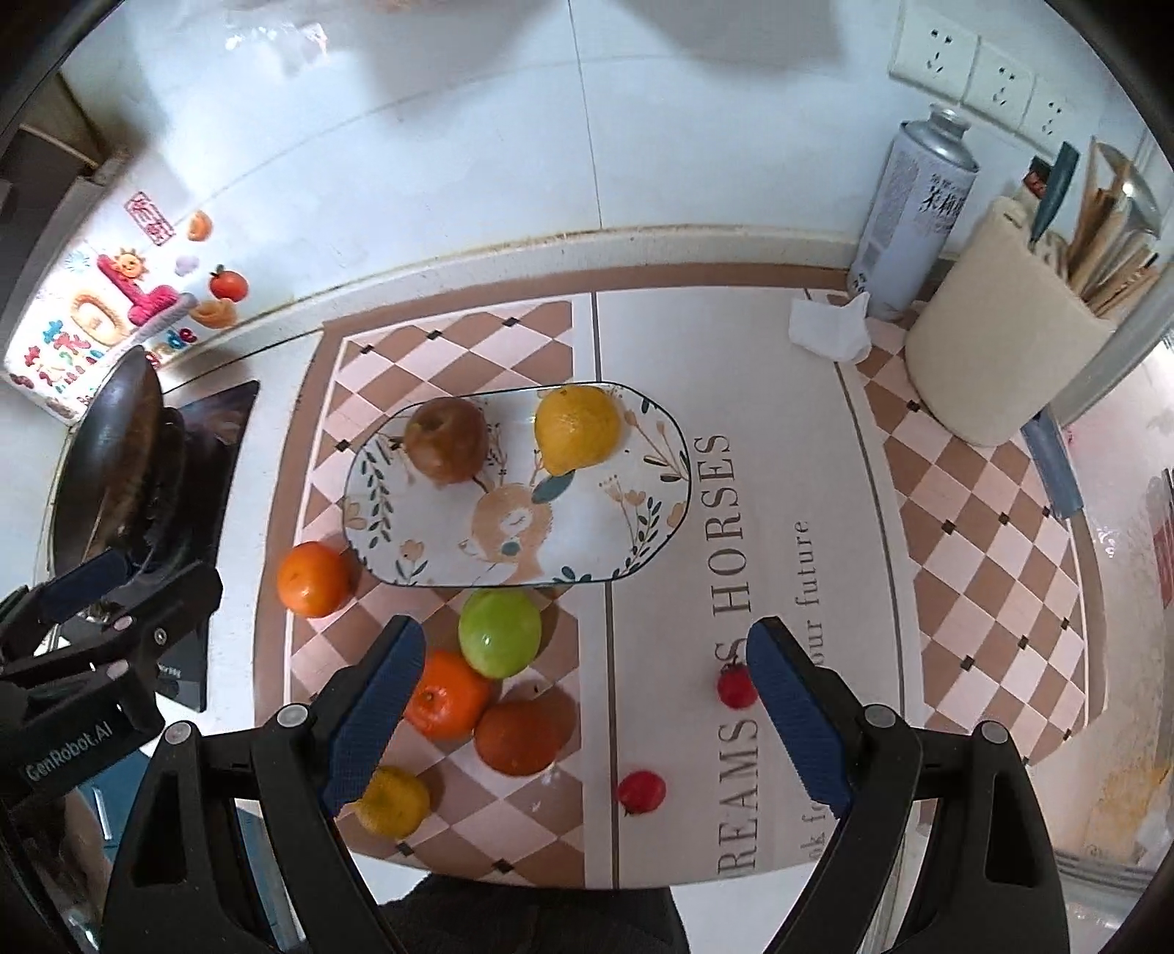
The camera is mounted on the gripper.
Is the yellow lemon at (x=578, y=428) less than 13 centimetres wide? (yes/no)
Yes.
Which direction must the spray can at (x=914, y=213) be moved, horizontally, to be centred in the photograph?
Left.
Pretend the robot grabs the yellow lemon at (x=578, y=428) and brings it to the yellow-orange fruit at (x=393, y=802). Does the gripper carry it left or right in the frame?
Left.
